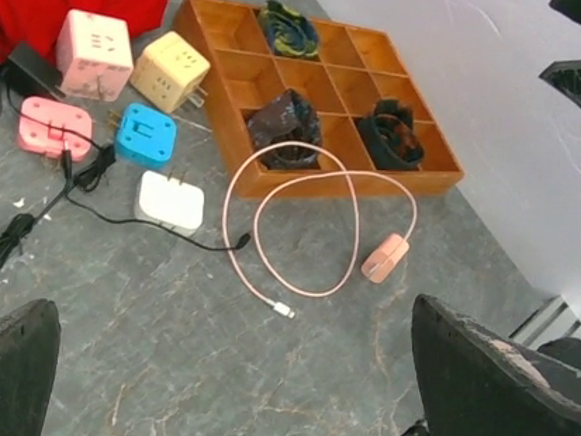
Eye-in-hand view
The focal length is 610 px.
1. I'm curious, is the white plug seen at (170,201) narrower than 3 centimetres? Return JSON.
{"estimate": false}
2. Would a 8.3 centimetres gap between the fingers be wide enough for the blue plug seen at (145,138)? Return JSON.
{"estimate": true}
